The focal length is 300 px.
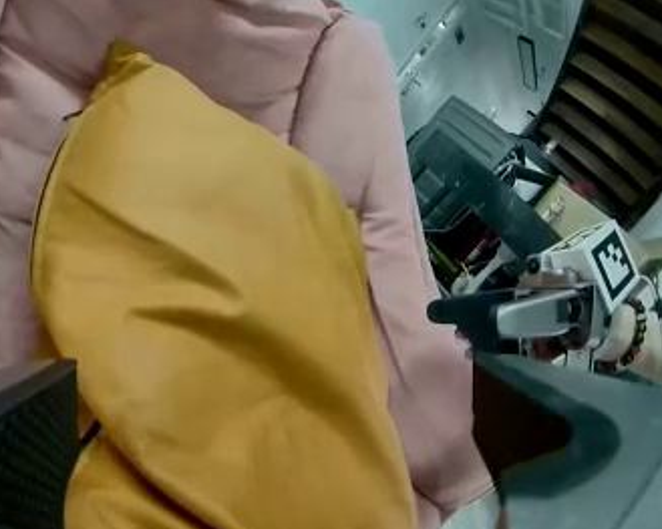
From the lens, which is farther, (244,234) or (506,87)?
(506,87)

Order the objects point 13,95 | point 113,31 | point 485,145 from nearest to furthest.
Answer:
point 13,95
point 113,31
point 485,145

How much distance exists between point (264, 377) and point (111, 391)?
2.86 inches

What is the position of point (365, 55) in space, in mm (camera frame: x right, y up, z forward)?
(59, 298, 378)

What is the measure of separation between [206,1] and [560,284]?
1.343 feet

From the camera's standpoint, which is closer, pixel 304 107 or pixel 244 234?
pixel 244 234

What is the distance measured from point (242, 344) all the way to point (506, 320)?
18.7cm

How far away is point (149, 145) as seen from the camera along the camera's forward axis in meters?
0.14

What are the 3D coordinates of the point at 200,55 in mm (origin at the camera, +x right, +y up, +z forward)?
(-115, 190, 218)

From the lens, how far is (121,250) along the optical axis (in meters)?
0.12

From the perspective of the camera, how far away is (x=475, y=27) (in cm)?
285.1

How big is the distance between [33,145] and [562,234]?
168.6cm

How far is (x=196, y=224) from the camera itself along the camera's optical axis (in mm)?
142

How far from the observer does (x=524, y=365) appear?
99 mm

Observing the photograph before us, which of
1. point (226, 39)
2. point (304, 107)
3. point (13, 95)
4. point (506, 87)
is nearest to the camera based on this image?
point (13, 95)

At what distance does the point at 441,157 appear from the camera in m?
1.13

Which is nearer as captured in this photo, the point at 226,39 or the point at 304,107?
the point at 226,39

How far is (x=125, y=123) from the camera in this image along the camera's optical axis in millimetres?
141

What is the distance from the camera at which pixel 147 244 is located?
127 millimetres

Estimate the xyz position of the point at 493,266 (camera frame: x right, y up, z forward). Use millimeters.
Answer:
(703, -23, 1277)

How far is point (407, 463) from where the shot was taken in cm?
36.5

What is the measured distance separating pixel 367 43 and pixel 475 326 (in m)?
0.40

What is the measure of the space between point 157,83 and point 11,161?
11.3 cm
